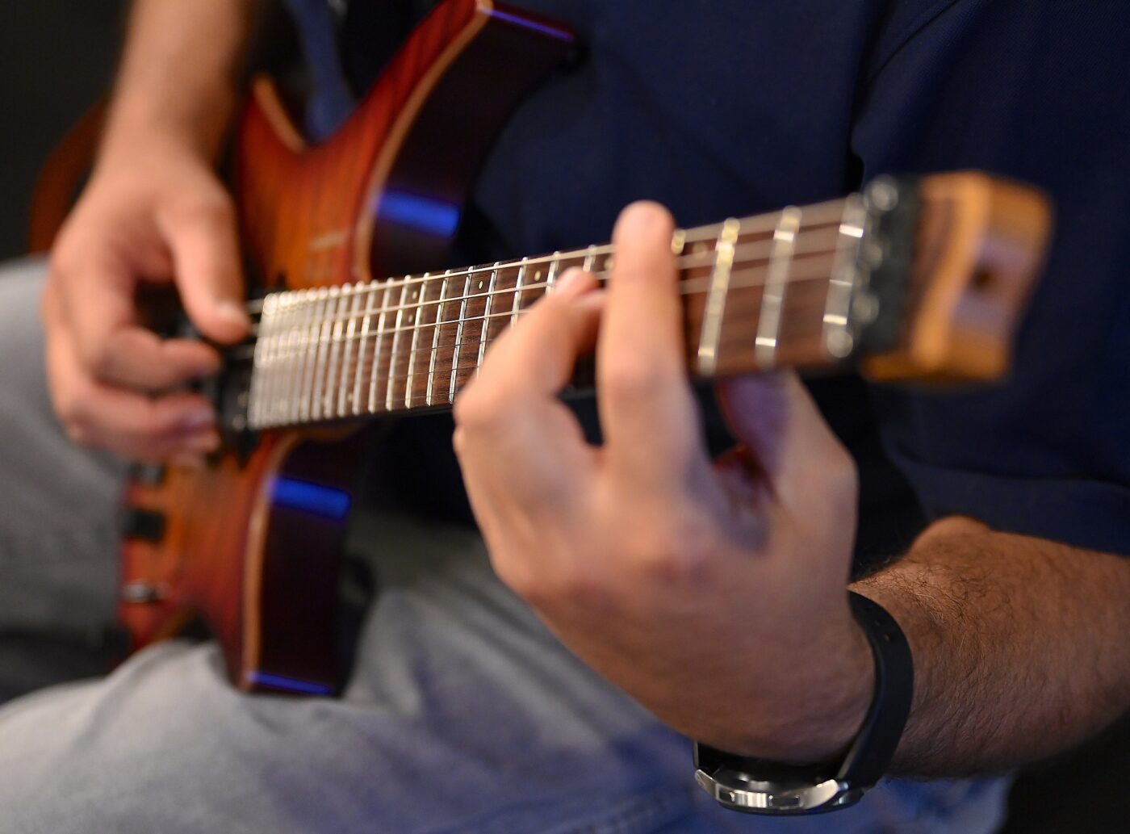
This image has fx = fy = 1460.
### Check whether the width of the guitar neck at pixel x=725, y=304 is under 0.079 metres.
Yes.

